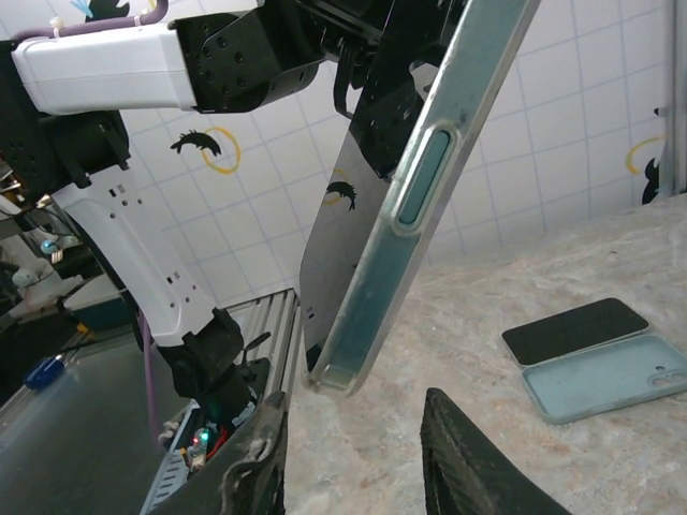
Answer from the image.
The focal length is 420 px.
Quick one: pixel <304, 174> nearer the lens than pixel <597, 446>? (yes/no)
no
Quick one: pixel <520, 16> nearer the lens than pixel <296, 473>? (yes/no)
yes
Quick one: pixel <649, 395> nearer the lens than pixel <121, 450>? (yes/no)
yes
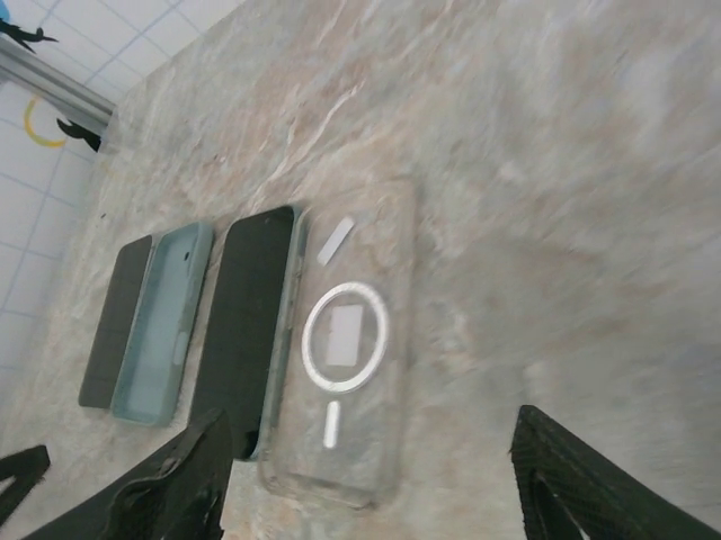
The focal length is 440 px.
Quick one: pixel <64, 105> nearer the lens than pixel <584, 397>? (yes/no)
no
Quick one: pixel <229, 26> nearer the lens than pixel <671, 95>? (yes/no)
no
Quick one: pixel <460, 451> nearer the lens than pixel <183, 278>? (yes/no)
yes
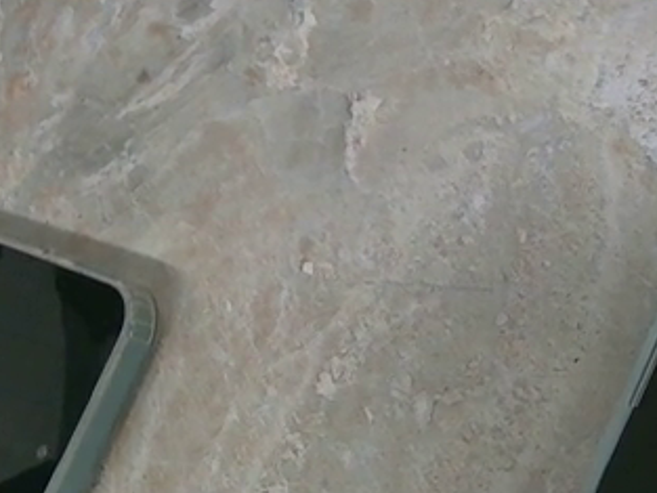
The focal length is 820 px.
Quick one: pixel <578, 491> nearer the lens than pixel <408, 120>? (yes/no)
yes
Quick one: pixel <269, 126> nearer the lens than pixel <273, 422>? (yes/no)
no
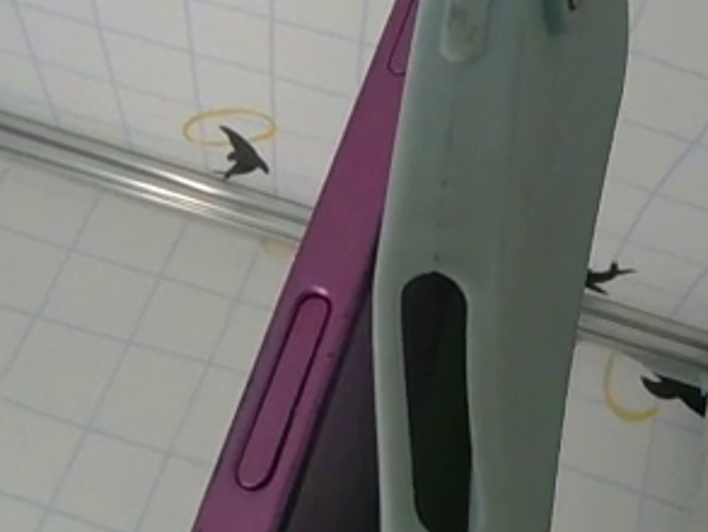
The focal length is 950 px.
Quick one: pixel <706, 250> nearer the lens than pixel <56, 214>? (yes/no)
yes
